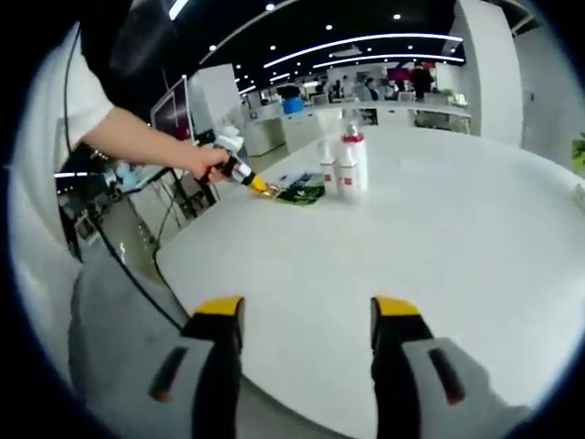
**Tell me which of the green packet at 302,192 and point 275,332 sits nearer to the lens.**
Point 275,332

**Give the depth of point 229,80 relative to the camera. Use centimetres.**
354.1 centimetres

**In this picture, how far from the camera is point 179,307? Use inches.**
9.7 inches

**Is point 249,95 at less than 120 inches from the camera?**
No

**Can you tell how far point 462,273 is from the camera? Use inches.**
7.3 inches

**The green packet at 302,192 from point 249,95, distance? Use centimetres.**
530.0 centimetres

